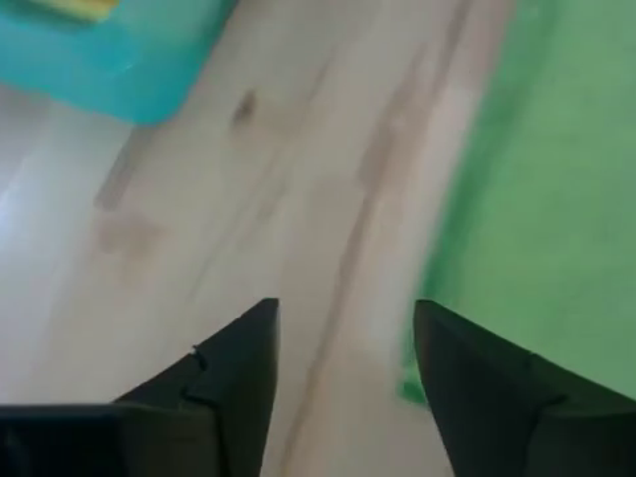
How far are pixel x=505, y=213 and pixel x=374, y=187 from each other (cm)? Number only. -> 5.5
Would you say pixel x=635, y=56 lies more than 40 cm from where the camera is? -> No.
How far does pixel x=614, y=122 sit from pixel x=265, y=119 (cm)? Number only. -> 15.3
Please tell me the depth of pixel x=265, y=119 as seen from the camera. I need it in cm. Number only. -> 19.8
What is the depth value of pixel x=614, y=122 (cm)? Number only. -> 18.8
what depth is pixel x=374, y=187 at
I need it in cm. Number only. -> 18.5
